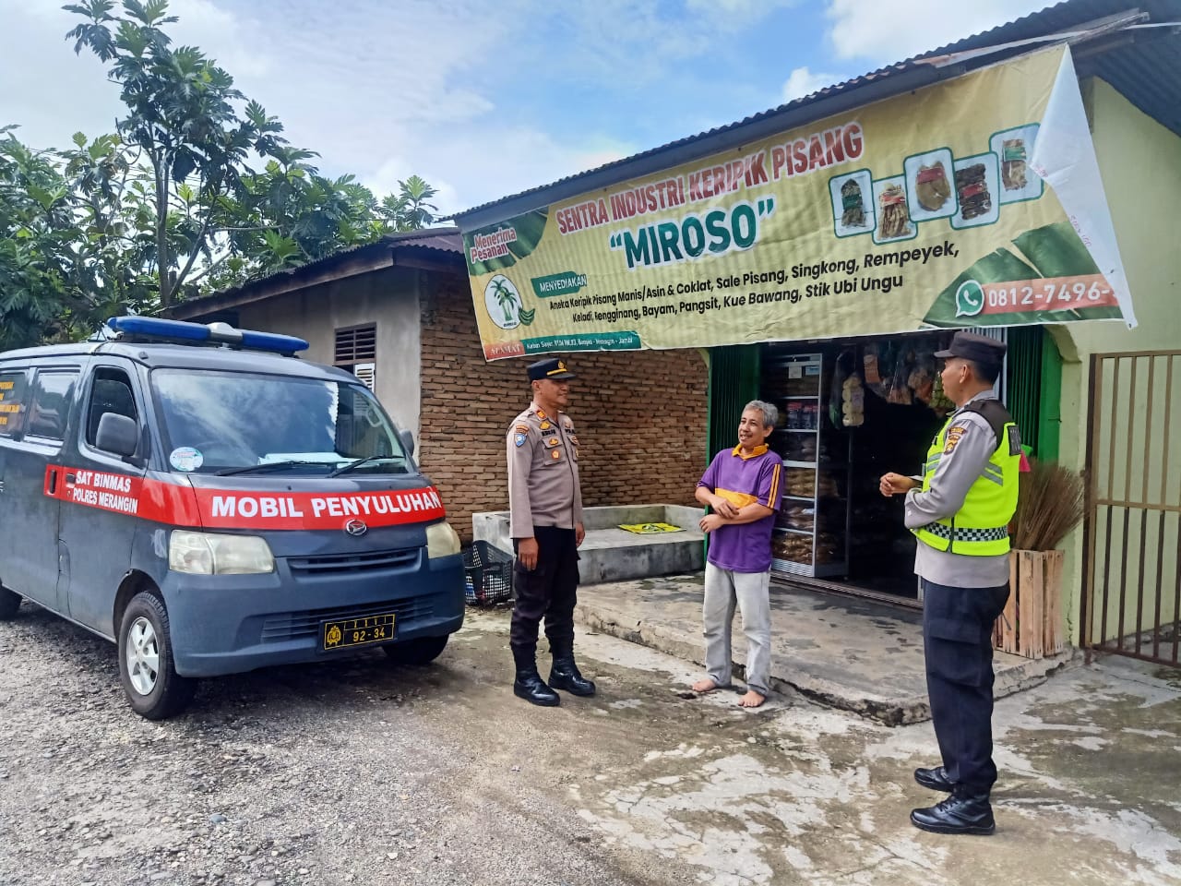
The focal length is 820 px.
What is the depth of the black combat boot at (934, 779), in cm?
363.1
